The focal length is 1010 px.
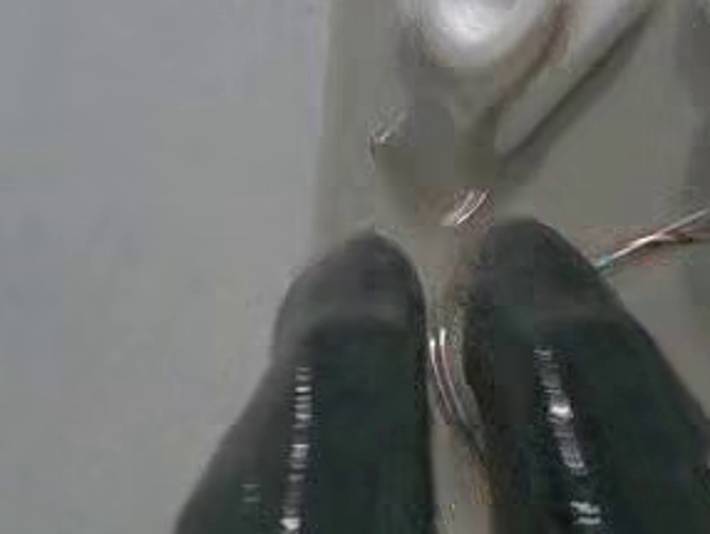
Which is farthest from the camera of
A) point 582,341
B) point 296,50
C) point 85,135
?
point 85,135

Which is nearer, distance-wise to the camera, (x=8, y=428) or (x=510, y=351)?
(x=510, y=351)

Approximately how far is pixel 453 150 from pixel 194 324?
0.104 m

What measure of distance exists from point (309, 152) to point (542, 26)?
0.246 feet

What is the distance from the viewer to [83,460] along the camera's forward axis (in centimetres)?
30.2

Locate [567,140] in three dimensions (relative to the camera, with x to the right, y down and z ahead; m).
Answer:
(0.032, -0.019, 0.151)

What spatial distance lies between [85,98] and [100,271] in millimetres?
57

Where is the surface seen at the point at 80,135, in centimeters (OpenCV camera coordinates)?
(-8.6, -4.1, 31.6)

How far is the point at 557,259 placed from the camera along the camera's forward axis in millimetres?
88

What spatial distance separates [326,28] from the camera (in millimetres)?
213

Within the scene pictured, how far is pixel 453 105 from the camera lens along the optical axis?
170 mm

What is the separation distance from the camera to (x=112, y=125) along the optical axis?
29.7 centimetres

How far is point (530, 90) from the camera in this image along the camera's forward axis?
15.6 cm

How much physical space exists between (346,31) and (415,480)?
15.3 centimetres

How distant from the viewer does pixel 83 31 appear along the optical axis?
1.047 feet

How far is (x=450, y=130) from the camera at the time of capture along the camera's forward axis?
17.1 cm

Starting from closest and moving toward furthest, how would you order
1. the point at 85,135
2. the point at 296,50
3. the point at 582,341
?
the point at 582,341 → the point at 296,50 → the point at 85,135

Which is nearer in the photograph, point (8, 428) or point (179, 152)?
point (179, 152)

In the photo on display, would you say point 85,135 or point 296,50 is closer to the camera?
point 296,50

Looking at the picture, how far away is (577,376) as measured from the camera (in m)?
0.071

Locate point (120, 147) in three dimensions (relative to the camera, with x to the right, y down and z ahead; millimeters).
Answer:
(-68, -34, 292)

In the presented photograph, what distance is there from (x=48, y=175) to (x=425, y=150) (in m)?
0.195
